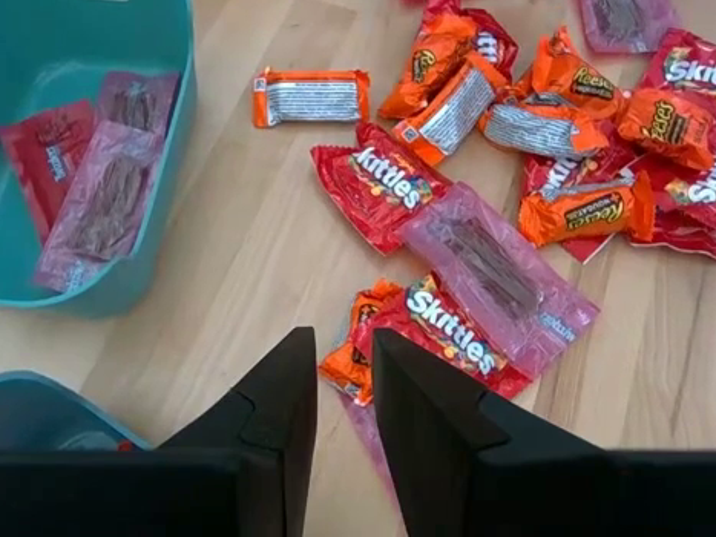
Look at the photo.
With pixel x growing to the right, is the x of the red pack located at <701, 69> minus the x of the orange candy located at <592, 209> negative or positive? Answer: positive
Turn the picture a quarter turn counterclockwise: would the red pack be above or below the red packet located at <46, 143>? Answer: above
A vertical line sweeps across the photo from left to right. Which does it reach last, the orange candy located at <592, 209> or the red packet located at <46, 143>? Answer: the orange candy
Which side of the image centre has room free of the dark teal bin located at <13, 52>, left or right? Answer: right
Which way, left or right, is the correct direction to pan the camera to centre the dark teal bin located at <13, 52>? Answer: left
